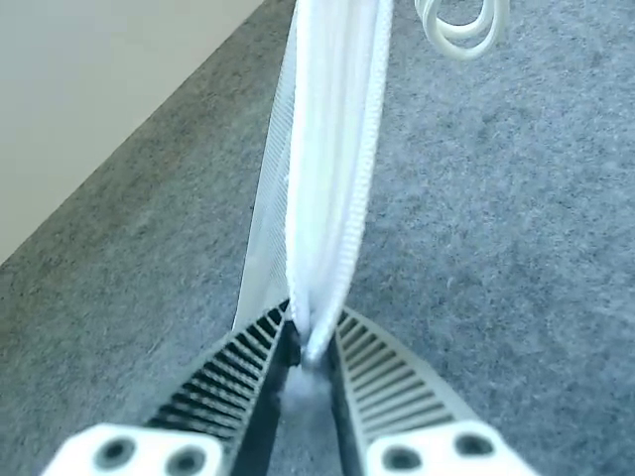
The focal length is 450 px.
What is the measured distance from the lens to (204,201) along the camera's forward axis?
13.91 inches

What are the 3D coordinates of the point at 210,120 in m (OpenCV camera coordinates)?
(-0.092, -0.099, 0.403)

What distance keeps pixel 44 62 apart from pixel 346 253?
1.321 ft

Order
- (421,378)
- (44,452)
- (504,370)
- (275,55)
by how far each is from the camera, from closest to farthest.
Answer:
(421,378), (504,370), (44,452), (275,55)

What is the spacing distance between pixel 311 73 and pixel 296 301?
55 millimetres

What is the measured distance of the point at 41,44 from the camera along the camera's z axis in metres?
0.383

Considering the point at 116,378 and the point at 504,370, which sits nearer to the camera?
the point at 504,370

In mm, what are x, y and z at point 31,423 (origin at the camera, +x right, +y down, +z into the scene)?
(-193, 132, 306)

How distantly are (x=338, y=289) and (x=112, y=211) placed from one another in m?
0.332

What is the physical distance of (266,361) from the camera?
4.07 inches

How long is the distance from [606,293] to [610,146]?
0.089 metres

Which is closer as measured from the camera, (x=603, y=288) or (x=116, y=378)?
(x=603, y=288)

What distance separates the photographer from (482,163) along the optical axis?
27.9cm

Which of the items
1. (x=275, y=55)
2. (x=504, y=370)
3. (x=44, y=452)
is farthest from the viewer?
(x=275, y=55)

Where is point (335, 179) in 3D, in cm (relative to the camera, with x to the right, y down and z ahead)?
(0.5, -1.2, 10.9)

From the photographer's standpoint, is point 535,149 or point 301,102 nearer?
point 301,102

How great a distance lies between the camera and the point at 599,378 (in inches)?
8.05

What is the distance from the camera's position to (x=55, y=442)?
0.956ft

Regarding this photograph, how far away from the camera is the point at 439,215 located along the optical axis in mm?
272

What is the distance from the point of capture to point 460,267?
252 mm

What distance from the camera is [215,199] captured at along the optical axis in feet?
1.150

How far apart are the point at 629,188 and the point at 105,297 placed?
34.8 cm
